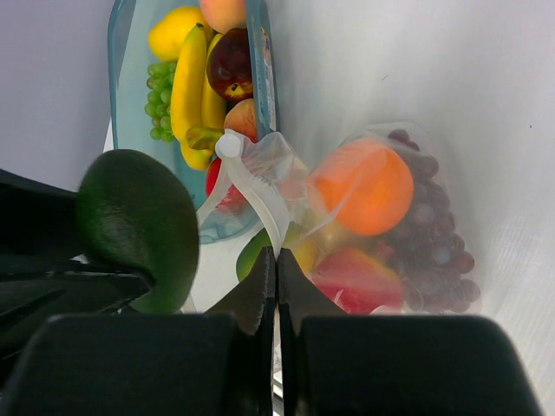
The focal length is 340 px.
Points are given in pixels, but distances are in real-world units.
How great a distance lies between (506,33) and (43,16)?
0.63 meters

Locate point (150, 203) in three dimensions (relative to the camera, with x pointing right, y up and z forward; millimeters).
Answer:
(-62, 4, 161)

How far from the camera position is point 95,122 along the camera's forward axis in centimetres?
64.5

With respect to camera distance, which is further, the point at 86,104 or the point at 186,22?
the point at 86,104

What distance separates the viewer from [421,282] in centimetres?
32.3

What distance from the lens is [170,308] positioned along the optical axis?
0.18 m

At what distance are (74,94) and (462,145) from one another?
2.042ft

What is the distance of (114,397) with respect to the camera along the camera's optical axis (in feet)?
0.10

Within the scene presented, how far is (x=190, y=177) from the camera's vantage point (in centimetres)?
50.8

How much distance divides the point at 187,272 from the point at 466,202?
28.2 cm

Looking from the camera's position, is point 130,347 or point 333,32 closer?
point 130,347

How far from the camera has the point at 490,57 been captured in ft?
1.05

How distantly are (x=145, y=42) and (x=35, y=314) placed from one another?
491 millimetres

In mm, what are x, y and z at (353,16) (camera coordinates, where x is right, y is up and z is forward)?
(84, 226, 388)

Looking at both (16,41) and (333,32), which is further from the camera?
(16,41)

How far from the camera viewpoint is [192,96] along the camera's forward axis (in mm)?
434

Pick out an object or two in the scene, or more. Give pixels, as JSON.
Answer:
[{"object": "red fruit", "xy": [360, 282]}, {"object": "zipper", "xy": [260, 186]}]

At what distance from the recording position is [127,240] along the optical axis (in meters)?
0.15
